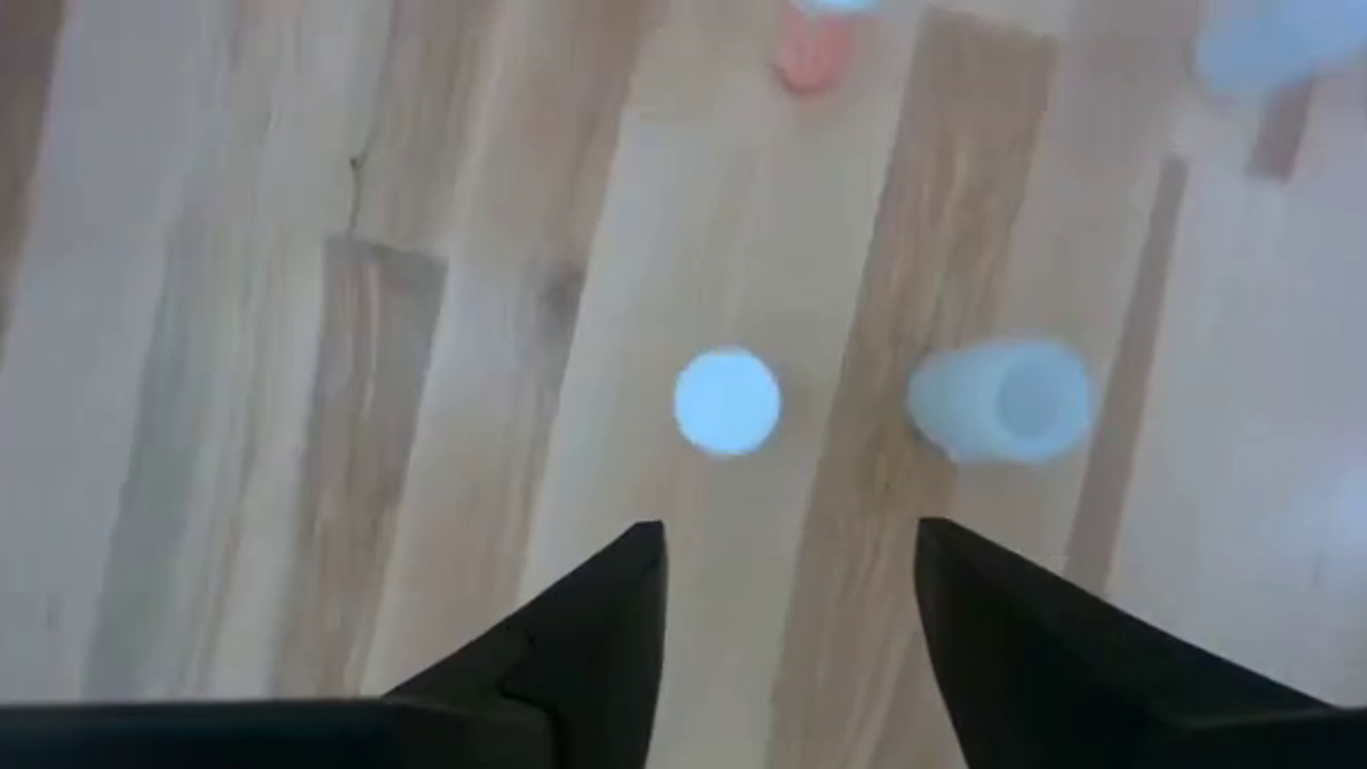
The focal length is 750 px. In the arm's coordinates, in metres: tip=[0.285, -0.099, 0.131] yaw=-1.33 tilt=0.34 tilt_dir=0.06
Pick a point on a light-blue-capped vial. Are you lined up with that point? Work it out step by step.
Light-blue-capped vial: at (726, 399)
Spot straight below the gripper: (727, 475)
Error right in the picture ~ -0.004 m
Error up in the picture ~ 0.024 m
Picture right, in the arm's axes = (cos(yaw), sin(yaw)) = (cos(-1.33), sin(-1.33)) = (0.238, -0.971)
Picture up, in the arm's axes = (-sin(yaw), cos(yaw)) = (0.971, 0.238)
Move = error right * picture right + error up * picture up = -0.004 * (0.238, -0.971) + 0.024 * (0.971, 0.238) = (0.022, 0.010) m
New position = tip + move = (0.285, -0.099) + (0.022, 0.010) = (0.307, -0.089) m
Length of the move = sqrt(0.022**2 + 0.010**2) = 0.024 m
Lined up (within 0.02 m)? 0.024 >= 0.02, so no
